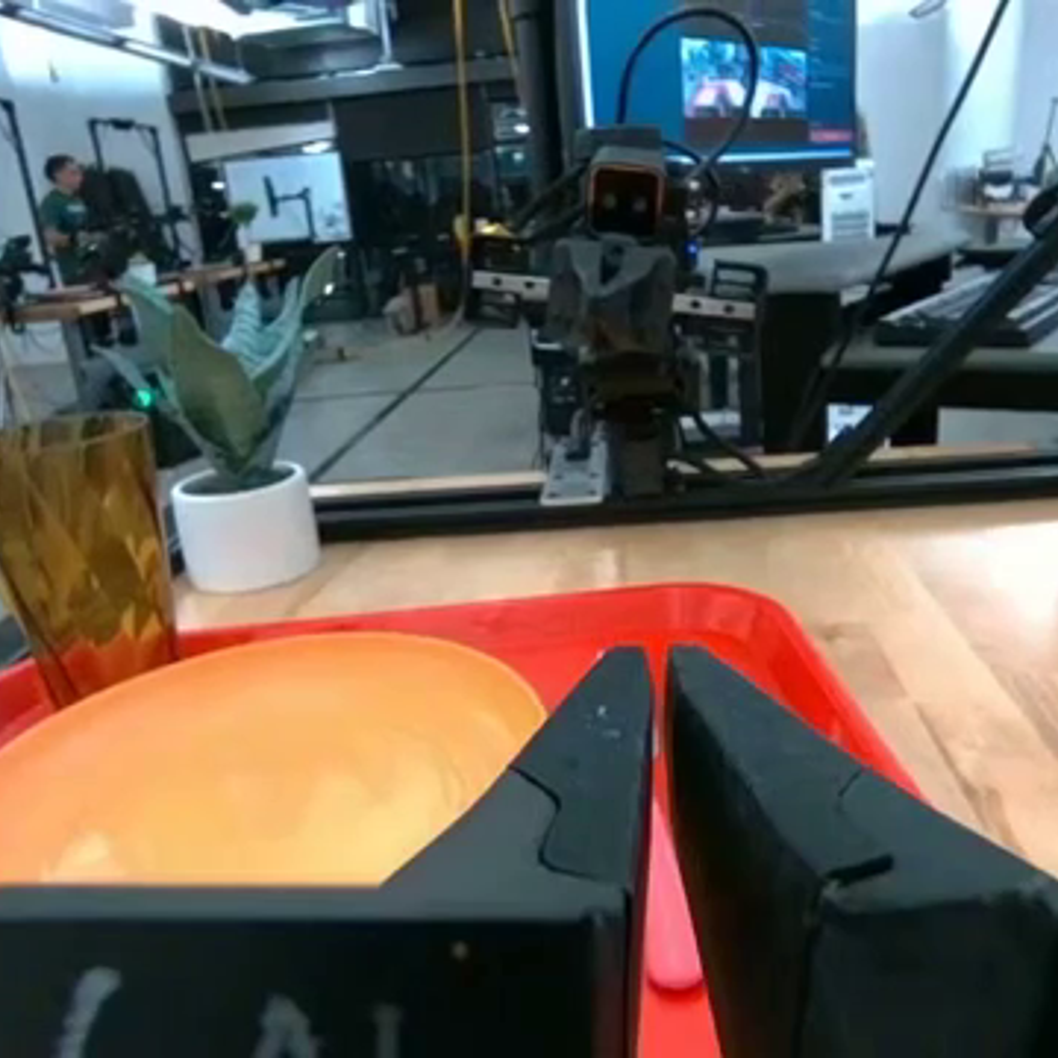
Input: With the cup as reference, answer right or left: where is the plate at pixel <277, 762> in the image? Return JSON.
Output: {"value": "right"}
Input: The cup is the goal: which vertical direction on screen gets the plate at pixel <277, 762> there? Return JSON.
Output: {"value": "up"}
